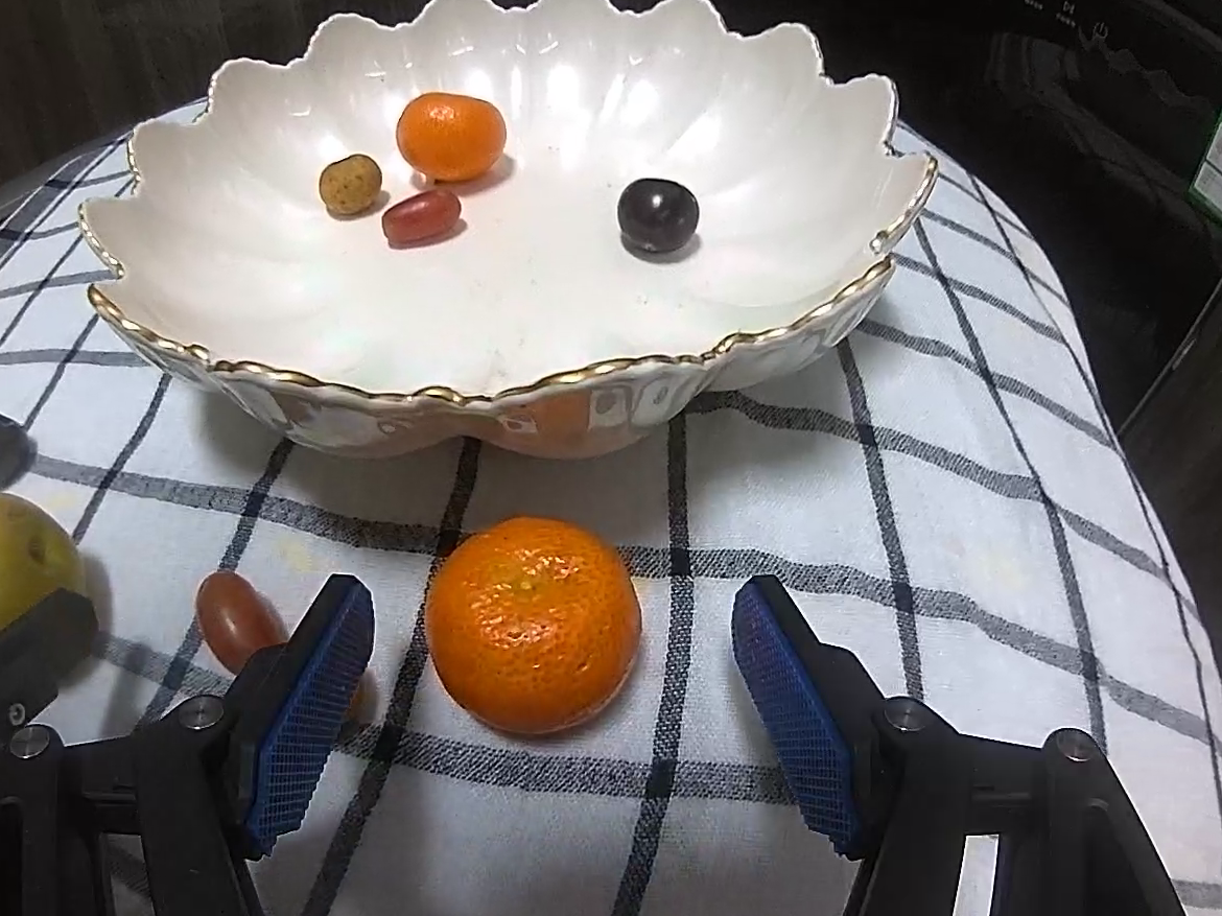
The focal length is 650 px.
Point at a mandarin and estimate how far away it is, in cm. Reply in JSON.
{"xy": [534, 626], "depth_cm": 11.4}
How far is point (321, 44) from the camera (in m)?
0.267
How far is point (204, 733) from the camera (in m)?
0.068
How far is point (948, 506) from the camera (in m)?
0.156
